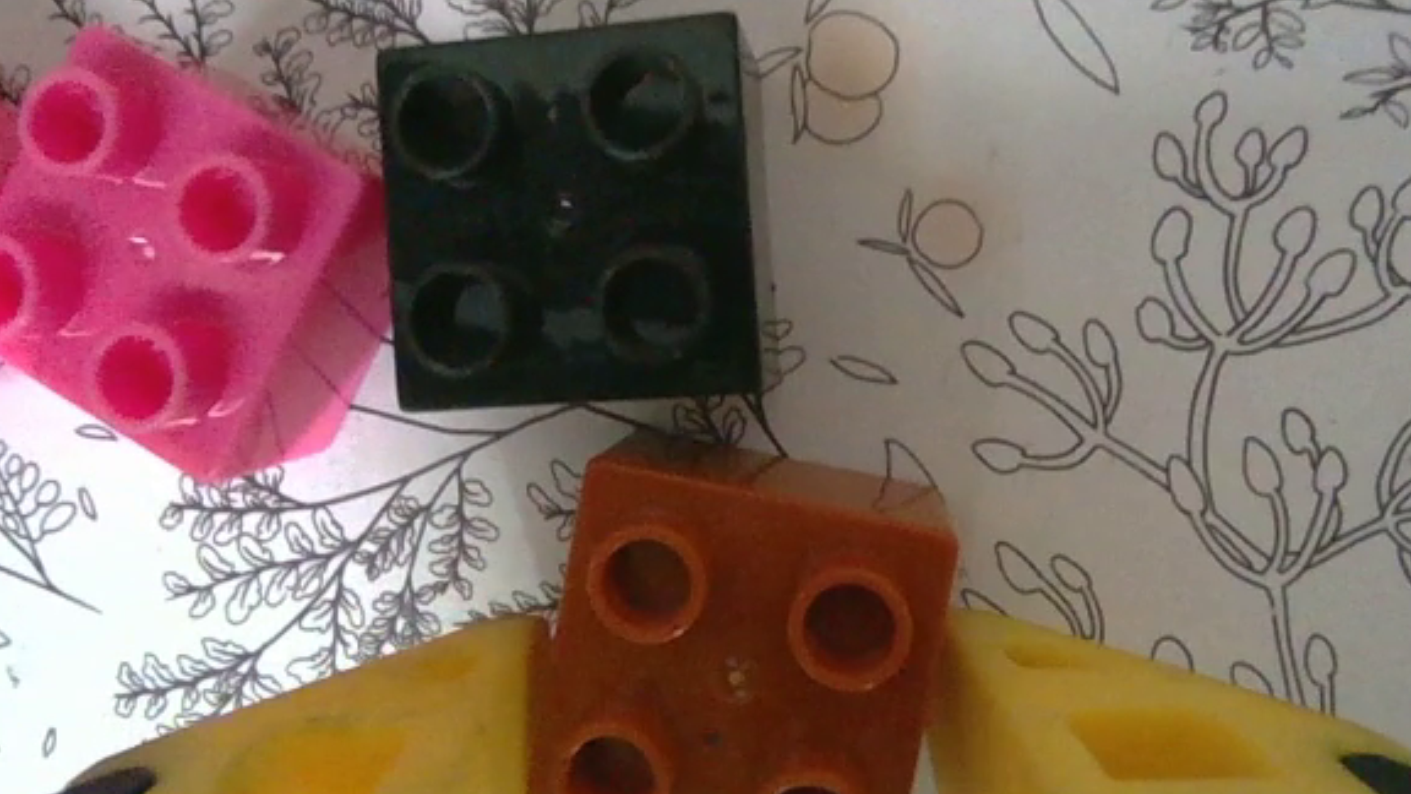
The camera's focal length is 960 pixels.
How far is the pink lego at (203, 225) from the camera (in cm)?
8.2
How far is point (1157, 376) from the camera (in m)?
0.093
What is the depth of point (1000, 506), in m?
0.095
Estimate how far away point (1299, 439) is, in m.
0.091
